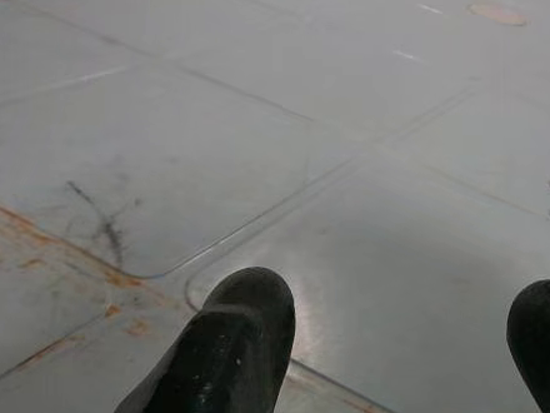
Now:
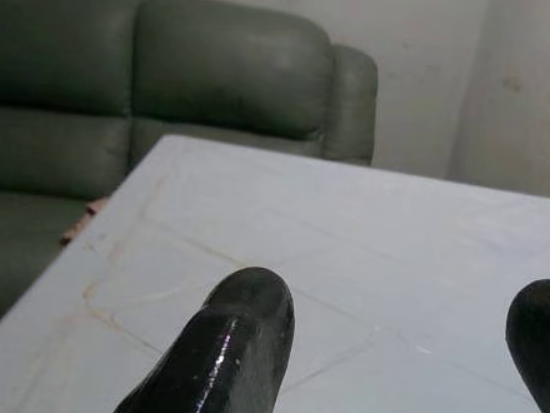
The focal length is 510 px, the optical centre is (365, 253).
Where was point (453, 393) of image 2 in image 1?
[373, 64]
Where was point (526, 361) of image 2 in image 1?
on the gripper
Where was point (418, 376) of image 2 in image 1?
[337, 51]
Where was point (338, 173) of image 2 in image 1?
out of view
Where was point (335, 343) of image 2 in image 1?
[248, 24]
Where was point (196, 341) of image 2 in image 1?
on the gripper
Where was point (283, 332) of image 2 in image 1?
on the gripper
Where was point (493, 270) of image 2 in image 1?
out of view
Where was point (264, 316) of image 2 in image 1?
on the gripper
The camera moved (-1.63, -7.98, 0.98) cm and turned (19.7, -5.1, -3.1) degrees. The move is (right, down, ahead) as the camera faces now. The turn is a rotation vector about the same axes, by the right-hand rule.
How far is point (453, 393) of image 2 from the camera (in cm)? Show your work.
In image 1: (373, 64)
Lens distortion: small
Without the rotation = (373, 64) rotated by (-19.7, 5.1, 3.1) degrees = (422, 249)
Disparity in y = 249 - 393 = -144 px
Pixels from centre = 249 - 253 = -4 px
Depth = (focal length · move down - pixels from centre · move ahead) / disparity = (510 · (-7.98) - (-4) · 0.98) / (-144) = (-4069.8 - (-3.92)) / (-144) = -4065.88 / (-144) = 28.2 cm
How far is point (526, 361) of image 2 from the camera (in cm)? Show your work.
In image 1: it moves with the camera, so can't triangulate
Estimated depth ≈ 9.7 cm
